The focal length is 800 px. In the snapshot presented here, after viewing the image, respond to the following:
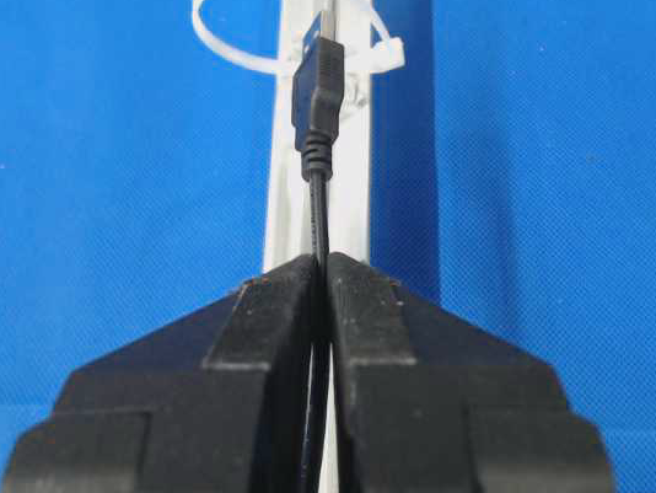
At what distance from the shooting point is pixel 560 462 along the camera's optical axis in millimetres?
68

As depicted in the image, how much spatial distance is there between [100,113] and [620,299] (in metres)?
0.181

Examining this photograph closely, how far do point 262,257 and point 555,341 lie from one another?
92 mm

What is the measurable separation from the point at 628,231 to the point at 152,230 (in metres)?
0.150

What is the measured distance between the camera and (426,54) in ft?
0.925

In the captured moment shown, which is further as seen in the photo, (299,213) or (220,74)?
(220,74)

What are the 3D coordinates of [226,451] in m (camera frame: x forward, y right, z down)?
(0.069, -0.009, 0.018)

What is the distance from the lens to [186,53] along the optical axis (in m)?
0.285

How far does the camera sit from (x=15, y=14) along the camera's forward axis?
0.295 metres

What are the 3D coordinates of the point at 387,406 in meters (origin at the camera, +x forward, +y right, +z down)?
(0.075, 0.006, 0.015)

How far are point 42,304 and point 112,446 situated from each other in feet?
0.621

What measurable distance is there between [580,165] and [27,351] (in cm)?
18.3

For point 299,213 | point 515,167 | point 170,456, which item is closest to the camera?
point 170,456

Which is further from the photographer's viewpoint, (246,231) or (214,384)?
(246,231)

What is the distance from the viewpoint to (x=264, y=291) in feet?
0.402

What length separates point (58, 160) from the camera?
267 mm

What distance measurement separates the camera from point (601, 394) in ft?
0.749

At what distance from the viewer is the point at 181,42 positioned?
11.30 inches

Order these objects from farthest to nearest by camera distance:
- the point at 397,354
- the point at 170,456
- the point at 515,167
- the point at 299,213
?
the point at 515,167 > the point at 299,213 > the point at 397,354 > the point at 170,456

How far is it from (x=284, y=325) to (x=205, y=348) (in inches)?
0.62

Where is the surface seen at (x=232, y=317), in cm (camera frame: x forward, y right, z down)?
(10.6, -1.3, 0.9)

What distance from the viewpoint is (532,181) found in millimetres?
259

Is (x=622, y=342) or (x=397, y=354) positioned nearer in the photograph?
(x=397, y=354)
